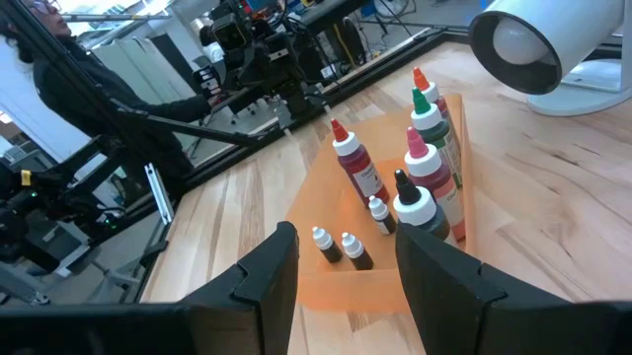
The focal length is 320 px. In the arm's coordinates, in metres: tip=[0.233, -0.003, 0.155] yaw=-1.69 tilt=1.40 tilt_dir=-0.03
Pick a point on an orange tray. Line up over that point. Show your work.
Orange tray: pixel (337, 287)
Where the gripper would land: below the picture
Gap right in the picture ≈ -0.057 m
Gap up in the picture ≈ 0.098 m
Picture right, in the arm's axes = (cos(yaw), sin(yaw)) = (cos(-1.69), sin(-1.69)) = (-0.119, -0.993)
Picture up, in the arm's axes = (-sin(yaw), cos(yaw)) = (0.993, -0.119)
Move = gap right × picture right + gap up × picture up = -0.057 × (-0.119, -0.993) + 0.098 × (0.993, -0.119) = (0.104, 0.045) m
Goal = tip + move = (0.233, -0.003) + (0.104, 0.045) = (0.337, 0.042) m
Length of the move = √(0.104² + 0.045²) = 0.113 m
Already lined up (within 0.02 m)? 0.113 ≥ 0.02, so no
